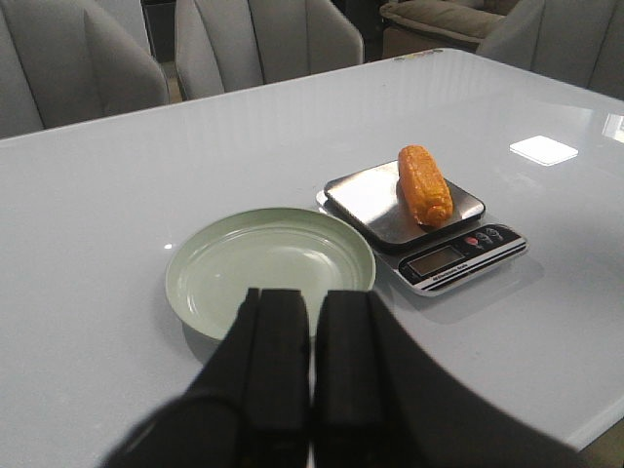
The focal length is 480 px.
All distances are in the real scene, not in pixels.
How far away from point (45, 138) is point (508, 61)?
0.97 metres

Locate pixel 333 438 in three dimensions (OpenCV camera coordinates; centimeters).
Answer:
(0.3, 3.6, 7.6)

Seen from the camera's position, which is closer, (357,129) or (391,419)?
(391,419)

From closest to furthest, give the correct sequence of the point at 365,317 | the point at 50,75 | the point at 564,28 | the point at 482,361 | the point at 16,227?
the point at 365,317 < the point at 482,361 < the point at 16,227 < the point at 50,75 < the point at 564,28

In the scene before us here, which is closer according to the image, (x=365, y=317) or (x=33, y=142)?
(x=365, y=317)

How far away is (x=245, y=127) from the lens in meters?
0.79

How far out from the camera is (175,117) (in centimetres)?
83.6

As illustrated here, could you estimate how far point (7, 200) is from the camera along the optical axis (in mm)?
621

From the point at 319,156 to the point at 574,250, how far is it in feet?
1.15

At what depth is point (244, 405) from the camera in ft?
0.25

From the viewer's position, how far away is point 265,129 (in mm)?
787

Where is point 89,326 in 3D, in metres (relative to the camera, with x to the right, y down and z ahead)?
(-0.201, 0.102, 0.434)

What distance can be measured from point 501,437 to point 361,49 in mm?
1234

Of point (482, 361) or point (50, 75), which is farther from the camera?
point (50, 75)

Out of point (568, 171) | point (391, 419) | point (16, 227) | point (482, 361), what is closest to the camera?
point (391, 419)

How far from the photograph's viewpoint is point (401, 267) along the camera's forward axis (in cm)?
45.2

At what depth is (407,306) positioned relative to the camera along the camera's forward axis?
0.44 meters

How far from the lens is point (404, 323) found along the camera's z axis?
1.402ft

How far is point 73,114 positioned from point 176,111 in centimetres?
34.2

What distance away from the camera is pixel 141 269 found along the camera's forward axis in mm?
497

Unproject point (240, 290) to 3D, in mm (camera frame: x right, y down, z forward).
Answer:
(-69, 74, 454)

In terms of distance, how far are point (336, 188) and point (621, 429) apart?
33.5cm

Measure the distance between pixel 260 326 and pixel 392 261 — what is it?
374 millimetres
